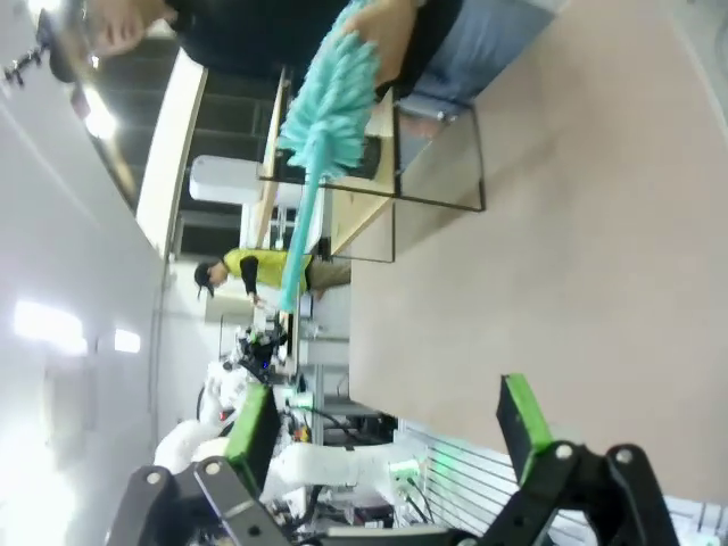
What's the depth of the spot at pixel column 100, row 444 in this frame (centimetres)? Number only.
303.2
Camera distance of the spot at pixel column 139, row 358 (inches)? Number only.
177.9
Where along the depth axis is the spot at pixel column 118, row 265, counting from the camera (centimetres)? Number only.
373.6
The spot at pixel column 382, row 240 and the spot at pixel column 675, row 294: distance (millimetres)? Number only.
821
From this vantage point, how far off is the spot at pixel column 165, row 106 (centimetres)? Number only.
483.9
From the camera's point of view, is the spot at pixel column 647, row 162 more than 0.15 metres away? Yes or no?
yes
